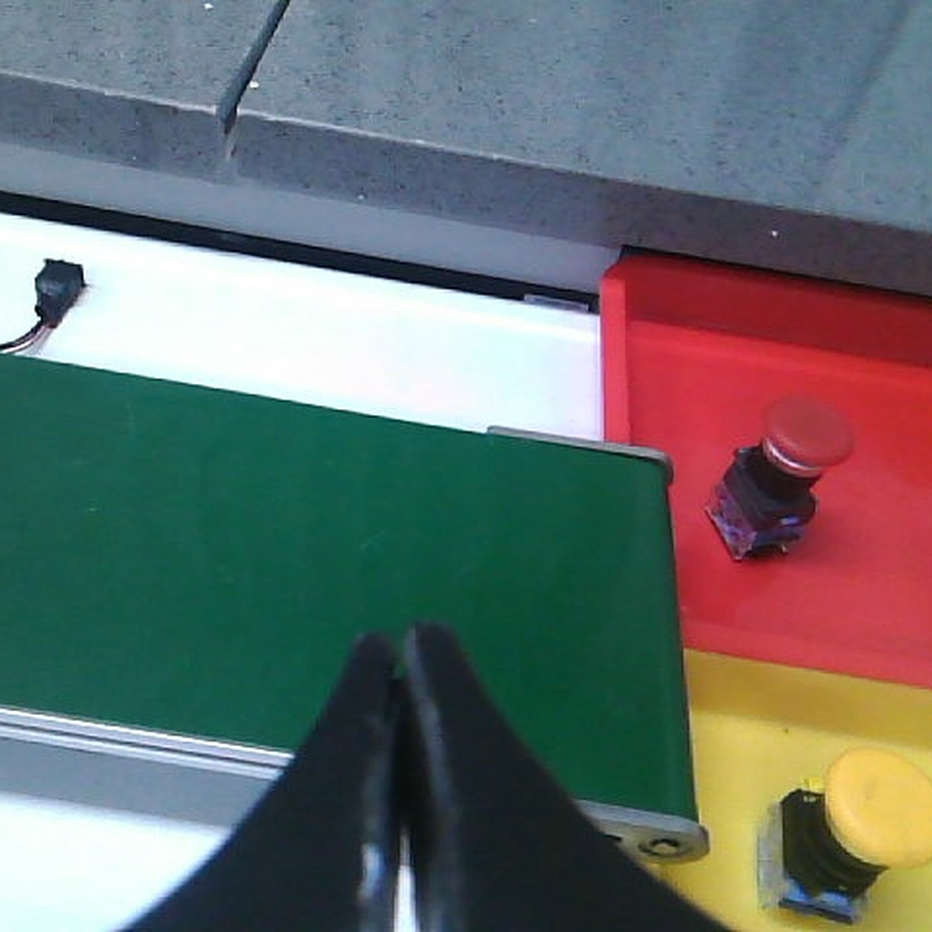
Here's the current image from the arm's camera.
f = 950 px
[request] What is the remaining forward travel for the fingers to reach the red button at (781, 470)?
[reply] 10.6 in from the fingertips.
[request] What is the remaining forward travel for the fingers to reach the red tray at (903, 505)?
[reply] 12.8 in from the fingertips.
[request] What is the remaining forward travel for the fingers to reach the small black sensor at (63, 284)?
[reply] 15.8 in from the fingertips.
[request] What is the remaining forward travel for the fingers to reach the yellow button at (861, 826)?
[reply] 5.1 in from the fingertips.
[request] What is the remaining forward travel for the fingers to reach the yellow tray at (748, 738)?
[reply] 8.4 in from the fingertips.
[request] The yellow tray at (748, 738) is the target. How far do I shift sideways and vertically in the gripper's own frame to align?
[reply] The gripper should go 5.4 in right and 6.7 in down.
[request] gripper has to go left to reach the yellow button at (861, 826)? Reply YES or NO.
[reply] NO
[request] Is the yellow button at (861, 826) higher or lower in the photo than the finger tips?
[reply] In the photo, the yellow button at (861, 826) appears lower than the finger tips.
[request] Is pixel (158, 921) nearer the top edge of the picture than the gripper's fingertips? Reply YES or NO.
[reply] NO.
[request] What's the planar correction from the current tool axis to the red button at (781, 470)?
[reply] To center the red button at (781, 470) on the tool axis, the gripper moves 6.3 in right and 3.1 in down.
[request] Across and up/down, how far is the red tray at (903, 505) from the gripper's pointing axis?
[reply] The in-plane displacement from the gripper axis to the red tray at (903, 505) amounts to 9.8 in right and 4.8 in down.
